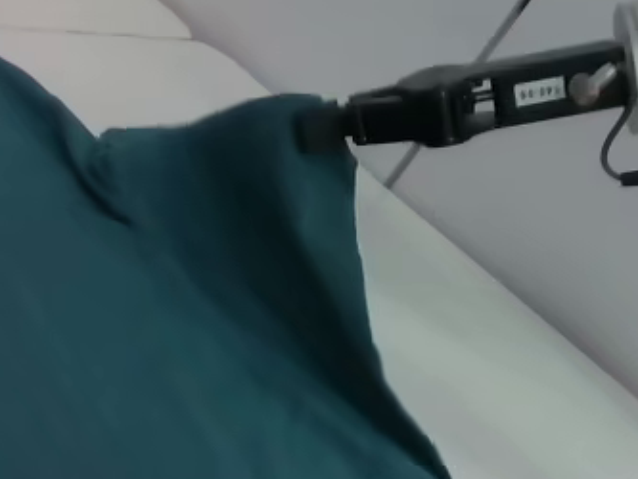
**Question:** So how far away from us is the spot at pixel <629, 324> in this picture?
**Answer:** 0.779 m

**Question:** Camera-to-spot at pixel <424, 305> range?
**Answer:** 0.686 m

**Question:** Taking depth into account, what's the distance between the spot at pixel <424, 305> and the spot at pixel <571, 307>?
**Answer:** 0.154 m

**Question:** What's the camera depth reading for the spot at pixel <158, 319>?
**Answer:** 0.486 m

